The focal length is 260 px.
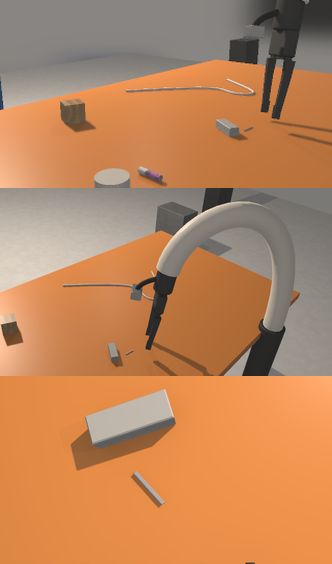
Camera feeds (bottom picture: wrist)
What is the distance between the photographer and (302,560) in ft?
0.562

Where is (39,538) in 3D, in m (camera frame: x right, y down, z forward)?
(-0.095, 0.051, 0.193)

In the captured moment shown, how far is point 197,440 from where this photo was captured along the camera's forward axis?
187 mm

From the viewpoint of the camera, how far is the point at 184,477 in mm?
185

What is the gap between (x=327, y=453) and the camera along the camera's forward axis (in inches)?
6.93

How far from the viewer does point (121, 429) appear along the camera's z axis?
0.175 m

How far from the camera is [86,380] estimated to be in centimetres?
20.1

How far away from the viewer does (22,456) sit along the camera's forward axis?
0.201 m

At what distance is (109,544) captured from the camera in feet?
0.611

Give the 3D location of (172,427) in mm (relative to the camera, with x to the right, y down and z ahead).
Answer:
(5, -32, 190)

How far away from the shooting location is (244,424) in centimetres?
18.4

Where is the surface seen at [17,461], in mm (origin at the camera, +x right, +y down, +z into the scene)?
(-117, -7, 201)
